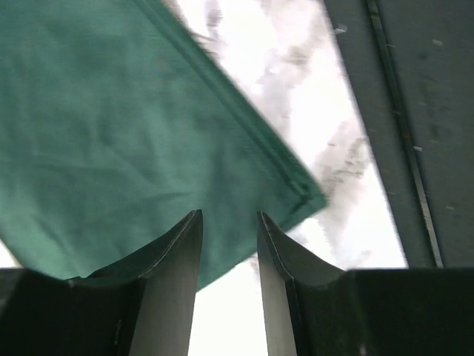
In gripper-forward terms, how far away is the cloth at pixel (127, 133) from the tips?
2.6 inches in the pointing direction.
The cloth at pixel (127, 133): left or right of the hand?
Going by the photo, left.
